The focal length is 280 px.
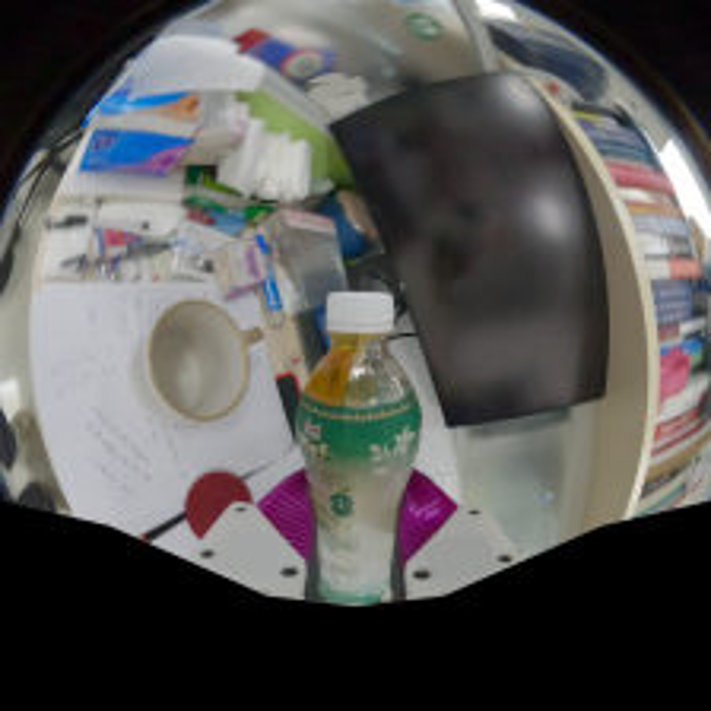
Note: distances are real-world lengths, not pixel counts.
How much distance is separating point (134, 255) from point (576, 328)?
0.563m

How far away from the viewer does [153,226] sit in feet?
0.664

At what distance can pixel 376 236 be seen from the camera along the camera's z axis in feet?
1.558

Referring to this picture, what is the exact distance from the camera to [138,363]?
0.621 feet

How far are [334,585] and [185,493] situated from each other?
0.537 feet

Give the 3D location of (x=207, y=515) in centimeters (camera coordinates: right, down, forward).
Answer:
(-14.7, 16.0, 21.0)

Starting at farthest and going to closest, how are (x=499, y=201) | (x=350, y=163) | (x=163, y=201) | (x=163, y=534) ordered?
(x=350, y=163) > (x=499, y=201) > (x=163, y=201) > (x=163, y=534)

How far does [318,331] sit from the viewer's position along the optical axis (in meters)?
0.443

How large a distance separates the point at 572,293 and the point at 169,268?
1.669 feet

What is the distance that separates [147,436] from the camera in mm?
183

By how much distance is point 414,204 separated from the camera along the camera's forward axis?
335 millimetres

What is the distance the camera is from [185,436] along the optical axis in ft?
0.717

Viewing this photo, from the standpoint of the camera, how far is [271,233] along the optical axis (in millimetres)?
354

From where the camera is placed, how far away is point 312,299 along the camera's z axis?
0.364m

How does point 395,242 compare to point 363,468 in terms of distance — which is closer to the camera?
point 363,468

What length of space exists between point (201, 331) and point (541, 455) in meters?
0.648

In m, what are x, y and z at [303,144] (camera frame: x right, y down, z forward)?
(-0.075, -0.297, 0.304)

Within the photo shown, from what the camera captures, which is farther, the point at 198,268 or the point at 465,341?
the point at 465,341

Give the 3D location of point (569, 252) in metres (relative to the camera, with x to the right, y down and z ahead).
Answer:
(0.293, -0.140, 0.274)

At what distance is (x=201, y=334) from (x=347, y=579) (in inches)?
8.59

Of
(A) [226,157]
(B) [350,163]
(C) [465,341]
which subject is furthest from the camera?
(C) [465,341]

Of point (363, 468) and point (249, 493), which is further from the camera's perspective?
point (249, 493)

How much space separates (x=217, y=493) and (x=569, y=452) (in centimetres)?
65.1
